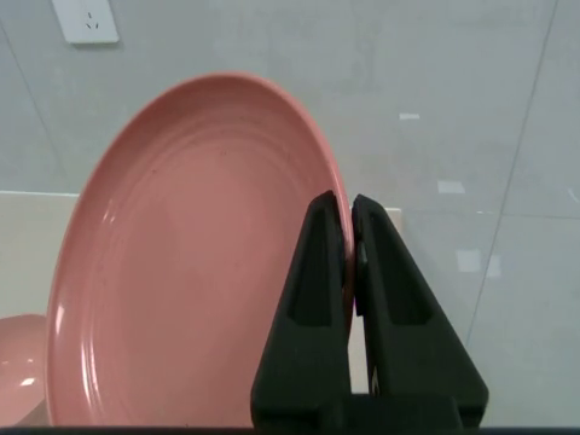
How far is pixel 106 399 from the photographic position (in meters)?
0.17

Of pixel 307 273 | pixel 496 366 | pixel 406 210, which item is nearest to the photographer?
pixel 307 273

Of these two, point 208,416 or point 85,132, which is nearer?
point 208,416

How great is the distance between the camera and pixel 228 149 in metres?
0.16

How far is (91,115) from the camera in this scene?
2.251ft

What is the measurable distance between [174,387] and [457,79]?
51.5 cm

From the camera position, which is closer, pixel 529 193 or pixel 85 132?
pixel 529 193

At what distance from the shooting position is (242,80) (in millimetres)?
146

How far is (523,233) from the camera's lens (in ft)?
2.02

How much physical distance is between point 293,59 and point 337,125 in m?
0.11

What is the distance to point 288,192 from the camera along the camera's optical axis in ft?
0.46

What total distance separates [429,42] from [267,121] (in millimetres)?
444

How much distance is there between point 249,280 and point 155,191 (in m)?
0.07

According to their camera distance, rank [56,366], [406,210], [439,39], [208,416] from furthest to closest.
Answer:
[406,210] → [439,39] → [56,366] → [208,416]

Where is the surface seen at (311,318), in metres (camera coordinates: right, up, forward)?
(0.004, -0.020, 0.079)

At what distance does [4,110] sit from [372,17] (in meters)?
0.66

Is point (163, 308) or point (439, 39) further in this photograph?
point (439, 39)

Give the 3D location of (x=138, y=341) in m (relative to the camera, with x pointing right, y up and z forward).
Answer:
(-0.066, -0.054, 0.174)

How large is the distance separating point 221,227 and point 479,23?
47.9cm

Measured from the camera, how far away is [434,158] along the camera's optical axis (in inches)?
22.94

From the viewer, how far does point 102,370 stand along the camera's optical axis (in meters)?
0.18

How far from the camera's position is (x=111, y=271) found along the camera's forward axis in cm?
18.9

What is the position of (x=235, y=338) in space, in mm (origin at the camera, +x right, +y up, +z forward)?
(-20, -45, 146)
